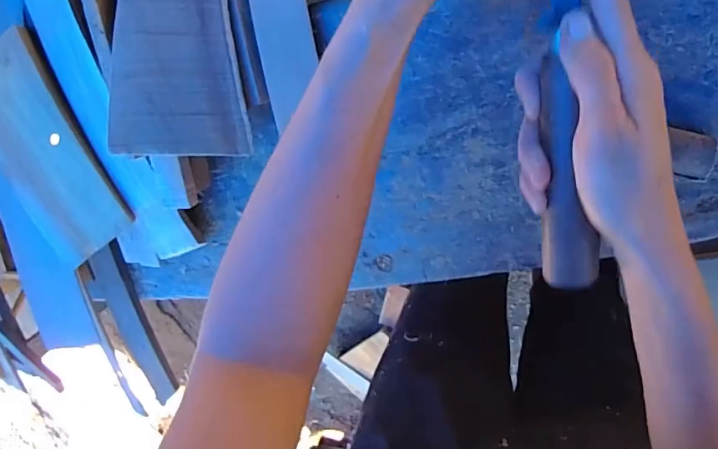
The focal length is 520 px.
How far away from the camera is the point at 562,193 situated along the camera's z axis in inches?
9.46

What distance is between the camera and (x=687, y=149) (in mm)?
313

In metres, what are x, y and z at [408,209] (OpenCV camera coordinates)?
(0.043, -0.013, 0.449)

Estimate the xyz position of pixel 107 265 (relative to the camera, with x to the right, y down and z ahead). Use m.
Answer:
(-0.339, 0.063, 0.626)

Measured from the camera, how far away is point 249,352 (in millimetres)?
256

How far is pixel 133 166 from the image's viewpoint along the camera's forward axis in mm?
489

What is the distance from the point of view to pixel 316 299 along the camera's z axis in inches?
10.32

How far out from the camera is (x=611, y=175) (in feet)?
0.66

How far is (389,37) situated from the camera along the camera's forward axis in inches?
8.79

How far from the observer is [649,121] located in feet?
0.64

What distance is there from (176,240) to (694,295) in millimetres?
469

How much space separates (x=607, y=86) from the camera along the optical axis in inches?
7.82

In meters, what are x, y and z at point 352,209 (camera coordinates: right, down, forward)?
(-0.003, -0.007, 0.258)
